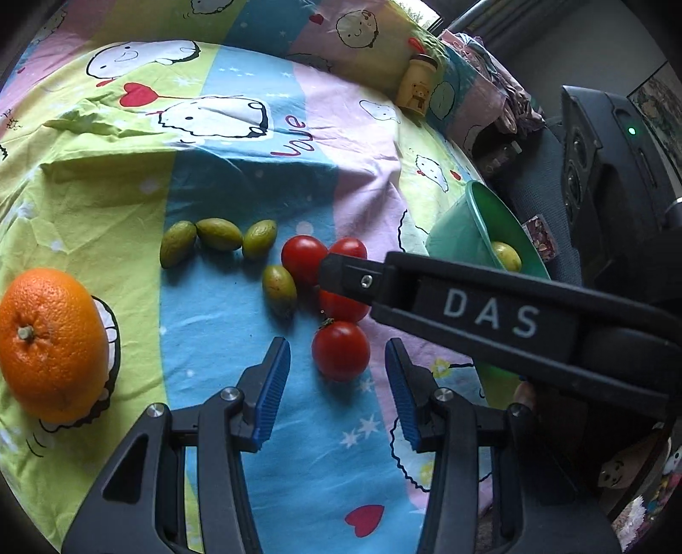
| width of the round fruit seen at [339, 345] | 3.0 centimetres |
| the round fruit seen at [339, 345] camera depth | 13.1 centimetres |
